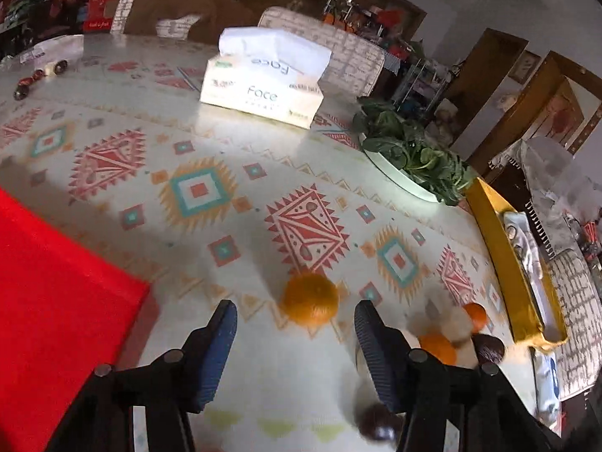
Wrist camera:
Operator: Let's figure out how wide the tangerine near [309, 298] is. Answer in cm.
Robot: roughly 3.4 centimeters
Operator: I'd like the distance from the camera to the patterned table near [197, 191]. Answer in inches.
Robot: roughly 7.2 inches
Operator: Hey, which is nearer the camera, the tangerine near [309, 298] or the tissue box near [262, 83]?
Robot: the tangerine
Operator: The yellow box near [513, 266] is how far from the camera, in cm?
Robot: roughly 26.1 centimeters
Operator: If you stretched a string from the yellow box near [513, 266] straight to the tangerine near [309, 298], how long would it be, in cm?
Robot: roughly 32.3 centimeters
